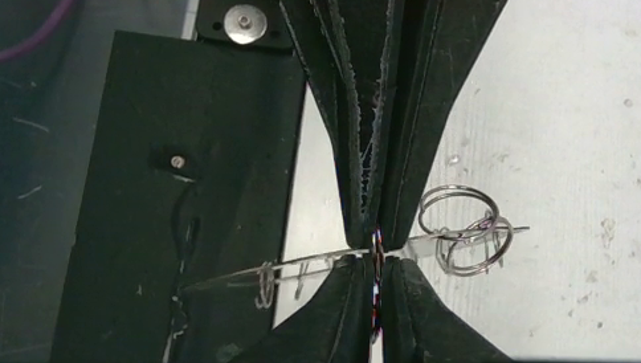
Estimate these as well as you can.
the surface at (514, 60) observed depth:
41.7 centimeters.
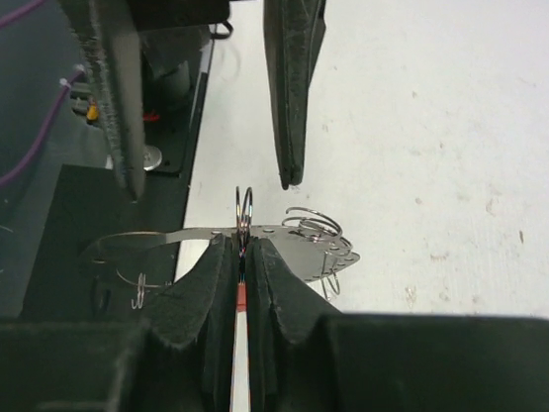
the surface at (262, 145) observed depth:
46.7 centimeters.
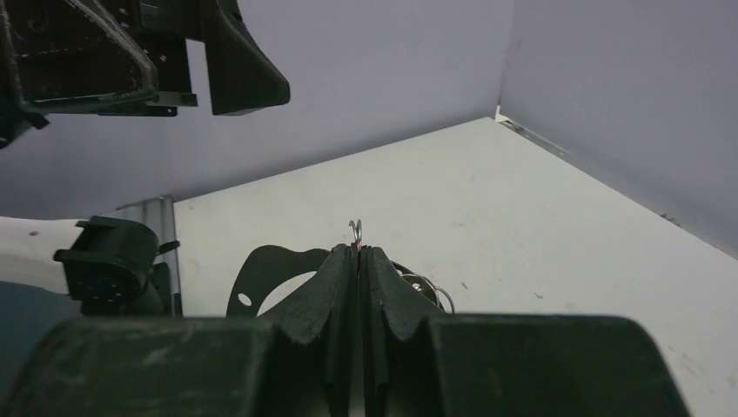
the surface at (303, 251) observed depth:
56.4 centimeters.
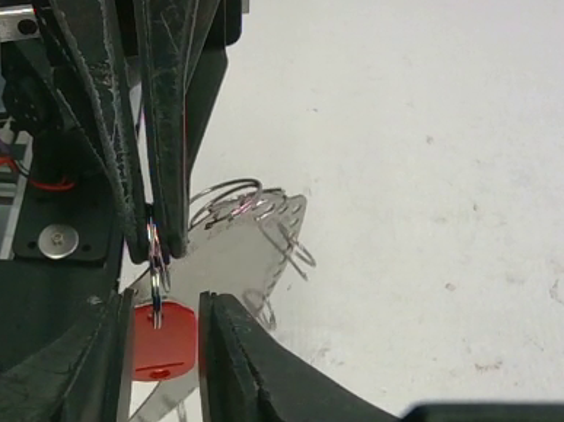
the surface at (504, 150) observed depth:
56.2 centimeters.
